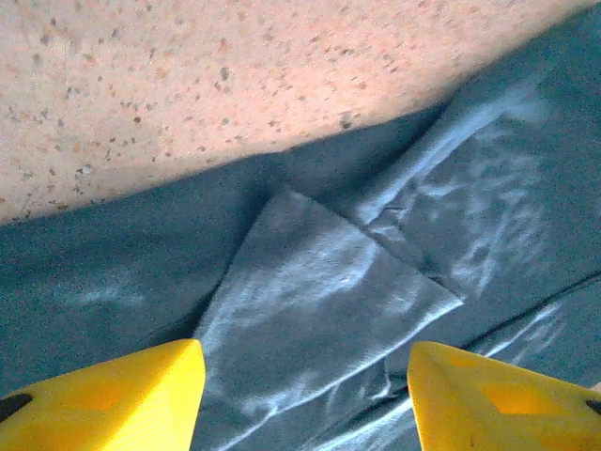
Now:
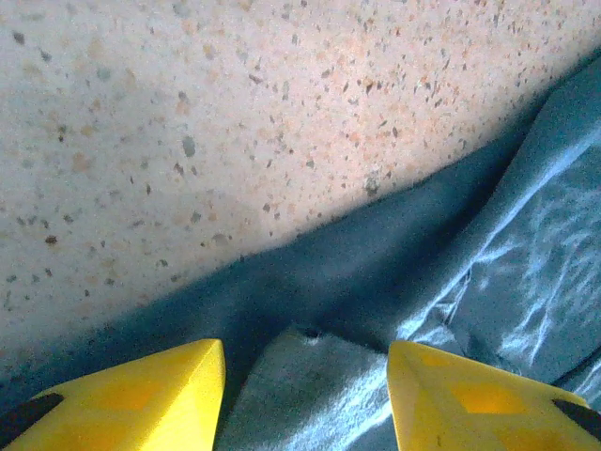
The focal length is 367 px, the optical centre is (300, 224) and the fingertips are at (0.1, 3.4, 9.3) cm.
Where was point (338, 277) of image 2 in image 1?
[318, 176]
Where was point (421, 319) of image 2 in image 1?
[375, 212]
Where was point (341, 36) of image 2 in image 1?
[325, 16]
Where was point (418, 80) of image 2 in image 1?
[379, 52]
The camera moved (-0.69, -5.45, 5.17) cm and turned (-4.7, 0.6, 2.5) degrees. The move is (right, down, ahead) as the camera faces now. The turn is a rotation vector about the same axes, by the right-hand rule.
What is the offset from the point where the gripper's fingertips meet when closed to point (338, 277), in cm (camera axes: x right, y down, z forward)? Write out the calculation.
Match in image 1: (318, 176)
Lens distortion: small
With the camera's turn undone = (318, 176) rotated by (4.7, -0.6, -2.5) degrees = (312, 144)
Shift in y = 144 - 277 = -133 px
Pixels from centre = 144 - 224 = -80 px
Depth = (focal length * move down - pixels from centre * move ahead) / shift = (367 * (-5.45) - (-80) * 5.17) / (-133) = (-2000.15 - (-413.6)) / (-133) = -1586.55 / (-133) = 11.9 cm
Right of the camera = (x - centre x) * depth / focal length = (338 - 300) * 11.9 / 367 = 1.2 cm
Down from the camera = (y - centre y) * depth / focal length = (277 - 224) * 11.9 / 367 = 1.7 cm
From the fingertips = (right, down, depth) - fingertips = (1.2, 1.7, 11.9) - (0.1, 3.4, 9.3) = (1.1, -1.7, 2.6) cm
Between the fingers? no
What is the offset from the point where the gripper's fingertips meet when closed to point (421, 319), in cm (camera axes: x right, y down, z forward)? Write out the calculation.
Match in image 1: (375, 212)
Lens distortion: small
With the camera's turn undone = (375, 212) rotated by (4.7, -0.6, -2.5) degrees = (370, 179)
Shift in y = 179 - 319 = -140 px
Pixels from centre = 179 - 224 = -45 px
Depth = (focal length * move down - pixels from centre * move ahead) / shift = (367 * (-5.45) - (-45) * 5.17) / (-140) = (-2000.15 - (-232.65)) / (-140) = -1767.5 / (-140) = 12.6 cm
Right of the camera = (x - centre x) * depth / focal length = (421 - 300) * 12.6 / 367 = 4.2 cm
Down from the camera = (y - centre y) * depth / focal length = (319 - 224) * 12.6 / 367 = 3.3 cm
From the fingertips = (right, down, depth) - fingertips = (4.2, 3.3, 12.6) - (0.1, 3.4, 9.3) = (4.1, -0.1, 3.3) cm
Between the fingers? no
